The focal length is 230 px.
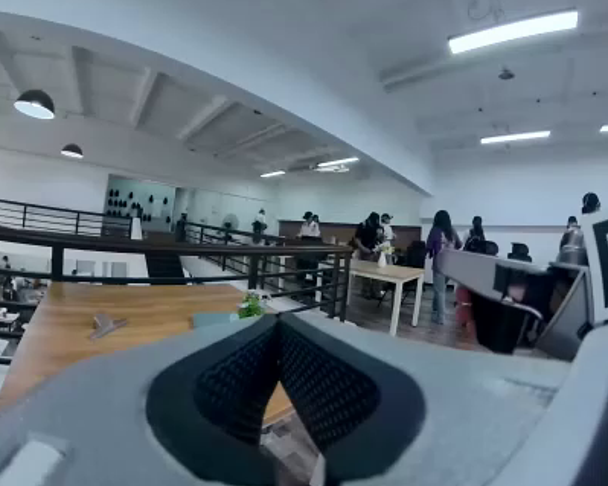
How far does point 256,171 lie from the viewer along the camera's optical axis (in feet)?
22.231

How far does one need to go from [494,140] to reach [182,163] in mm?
7937

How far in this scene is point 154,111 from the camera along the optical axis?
4.561m

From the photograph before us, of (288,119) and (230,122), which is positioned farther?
(230,122)

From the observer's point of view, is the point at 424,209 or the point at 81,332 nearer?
the point at 81,332

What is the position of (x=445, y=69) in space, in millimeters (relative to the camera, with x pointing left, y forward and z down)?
(-2144, 2510, -2406)

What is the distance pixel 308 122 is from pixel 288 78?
461mm

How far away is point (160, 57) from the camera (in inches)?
40.00

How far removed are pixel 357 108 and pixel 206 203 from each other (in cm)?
538.4

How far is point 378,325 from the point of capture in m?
3.138

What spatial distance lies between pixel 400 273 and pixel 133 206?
6.923 metres

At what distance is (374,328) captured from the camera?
304.1 centimetres

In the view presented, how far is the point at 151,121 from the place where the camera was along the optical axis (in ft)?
16.470

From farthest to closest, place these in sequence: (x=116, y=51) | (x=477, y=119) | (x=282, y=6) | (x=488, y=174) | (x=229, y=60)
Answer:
(x=488, y=174) > (x=477, y=119) > (x=282, y=6) > (x=229, y=60) > (x=116, y=51)

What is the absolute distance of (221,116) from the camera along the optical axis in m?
4.753

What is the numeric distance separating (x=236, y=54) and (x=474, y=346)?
394.6 centimetres

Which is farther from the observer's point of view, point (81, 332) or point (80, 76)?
point (80, 76)

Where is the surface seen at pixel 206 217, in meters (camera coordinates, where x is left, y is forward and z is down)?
(2.938, 6.552, -0.730)

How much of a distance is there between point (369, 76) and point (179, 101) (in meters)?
4.208

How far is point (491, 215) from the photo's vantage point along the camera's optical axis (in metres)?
4.694

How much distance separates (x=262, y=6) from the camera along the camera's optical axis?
142.3 centimetres

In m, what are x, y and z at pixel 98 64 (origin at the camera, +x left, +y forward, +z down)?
(3.822, 2.488, -3.179)

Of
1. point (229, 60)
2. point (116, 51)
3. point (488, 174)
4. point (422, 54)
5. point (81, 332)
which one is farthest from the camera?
point (488, 174)
